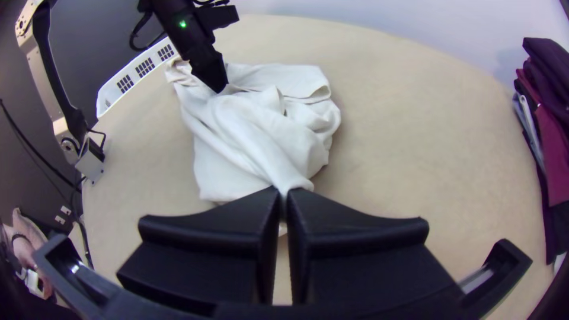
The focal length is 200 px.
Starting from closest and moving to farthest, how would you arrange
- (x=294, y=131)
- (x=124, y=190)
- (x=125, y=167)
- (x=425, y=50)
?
1. (x=294, y=131)
2. (x=124, y=190)
3. (x=125, y=167)
4. (x=425, y=50)

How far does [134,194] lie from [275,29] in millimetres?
512

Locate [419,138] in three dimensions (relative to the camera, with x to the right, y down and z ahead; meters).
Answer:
(0.168, 0.003, 0.214)

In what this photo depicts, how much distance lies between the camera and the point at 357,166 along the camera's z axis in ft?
0.69

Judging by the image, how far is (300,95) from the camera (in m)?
0.25

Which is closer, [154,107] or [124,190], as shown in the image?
[124,190]

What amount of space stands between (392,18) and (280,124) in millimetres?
464

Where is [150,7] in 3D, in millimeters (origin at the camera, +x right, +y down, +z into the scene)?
(-187, -180, 195)

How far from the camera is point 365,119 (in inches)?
9.87

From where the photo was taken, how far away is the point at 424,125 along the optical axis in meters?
0.22

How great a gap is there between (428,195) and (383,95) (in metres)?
0.16

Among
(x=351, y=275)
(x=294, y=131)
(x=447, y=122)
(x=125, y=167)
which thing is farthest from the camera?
(x=125, y=167)

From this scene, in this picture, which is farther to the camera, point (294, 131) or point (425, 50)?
point (425, 50)

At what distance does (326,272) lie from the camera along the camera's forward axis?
1.32 inches

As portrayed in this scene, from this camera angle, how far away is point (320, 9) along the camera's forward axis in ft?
1.73

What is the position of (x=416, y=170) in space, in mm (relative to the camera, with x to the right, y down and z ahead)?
(146, 39, 190)

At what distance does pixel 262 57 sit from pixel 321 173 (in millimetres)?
296

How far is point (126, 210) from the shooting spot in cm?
23.0

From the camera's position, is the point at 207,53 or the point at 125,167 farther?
the point at 125,167

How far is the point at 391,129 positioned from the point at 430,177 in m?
0.08

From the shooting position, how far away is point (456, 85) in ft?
0.83

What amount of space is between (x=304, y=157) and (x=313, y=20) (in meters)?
0.49

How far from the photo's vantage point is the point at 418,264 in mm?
31
